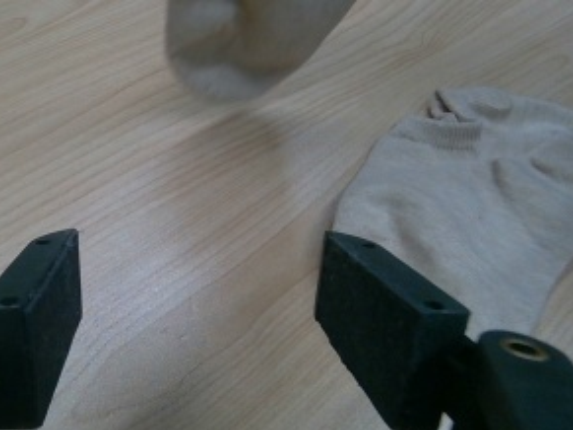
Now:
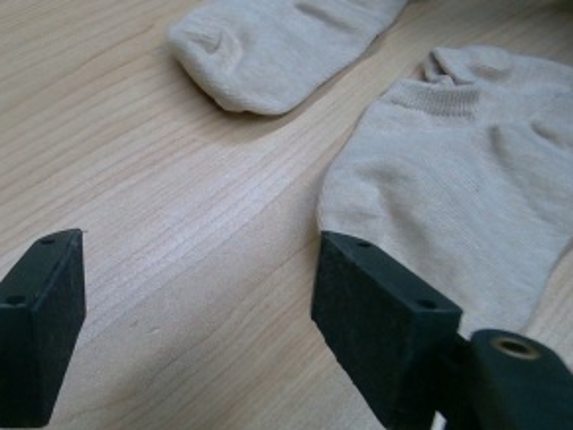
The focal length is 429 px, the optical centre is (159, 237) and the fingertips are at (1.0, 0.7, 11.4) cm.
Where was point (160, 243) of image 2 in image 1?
[188, 258]
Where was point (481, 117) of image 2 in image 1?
[482, 151]
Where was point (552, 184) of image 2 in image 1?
[548, 214]
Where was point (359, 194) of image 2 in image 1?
[370, 218]
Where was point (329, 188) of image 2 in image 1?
[343, 211]
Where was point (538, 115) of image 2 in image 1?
[536, 151]
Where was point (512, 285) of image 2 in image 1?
[513, 304]
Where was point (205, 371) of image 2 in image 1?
[230, 375]
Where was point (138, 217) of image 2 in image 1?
[167, 234]
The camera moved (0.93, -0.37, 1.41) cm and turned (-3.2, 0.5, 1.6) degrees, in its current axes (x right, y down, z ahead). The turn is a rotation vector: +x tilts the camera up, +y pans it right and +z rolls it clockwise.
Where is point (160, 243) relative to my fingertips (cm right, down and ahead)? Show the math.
Match in image 1: (188, 258)
Lens distortion: small
Without the rotation = (188, 258) rotated by (3.2, -0.5, -1.6) degrees = (184, 233)
Parallax in x = 184 - 160 = 24 px
Pixels from centre = 184 - 159 = 25 px
Depth = (focal length · move right - pixels from centre · move ahead) / parallax = (429 · 0.93 - 25 · 1.41) / 24 = (398.97 - 35.25) / 24 = 363.72 / 24 = 15.2 cm
Right of the camera = (x - centre x) · depth / focal length = (160 - 159) · 15.2 / 429 = 0.0 cm
Down from the camera = (y - centre y) · depth / focal length = (243 - 237) · 15.2 / 429 = 0.2 cm
From the fingertips = (right, down, depth) - fingertips = (0.0, 0.2, 15.2) - (1.0, 0.7, 11.4) = (-1.0, -0.5, 3.8) cm
Between the fingers? no
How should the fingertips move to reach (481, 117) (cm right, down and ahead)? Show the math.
Match in image 1: (482, 151)
Lens distortion: small
Without the rotation = (482, 151) rotated by (3.2, -0.5, -1.6) degrees = (478, 117)
Parallax in x = 478 - 481 = -3 px, too small to triangulate
Depth by eye ≈ 17.6 cm
Right of the camera ≈ 13.4 cm
Down from the camera ≈ -5.0 cm
From the fingertips = (right, down, depth) - fingertips = (13.4, -5.0, 17.6) - (1.0, 0.7, 11.4) = (12.4, -5.7, 6.2) cm
Between the fingers? no
